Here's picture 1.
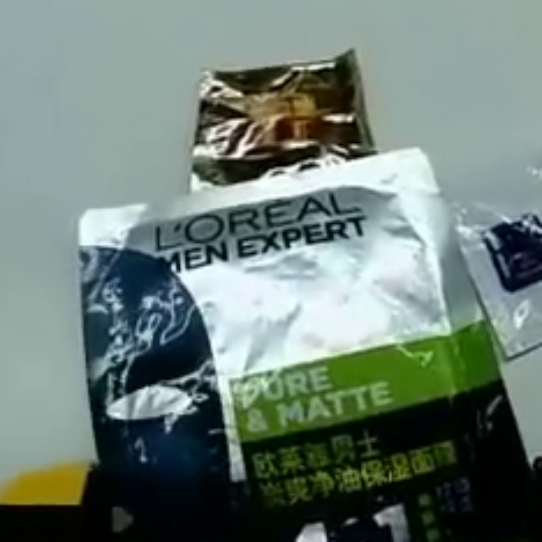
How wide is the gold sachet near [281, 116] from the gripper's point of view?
Roughly 64 mm
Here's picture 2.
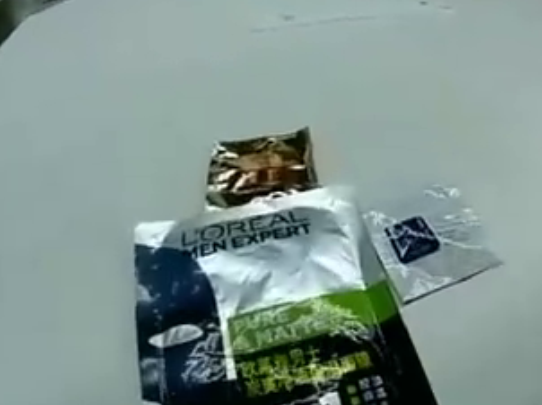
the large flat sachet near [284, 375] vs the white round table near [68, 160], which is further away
The white round table
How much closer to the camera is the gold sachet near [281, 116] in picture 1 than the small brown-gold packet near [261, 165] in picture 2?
42 mm
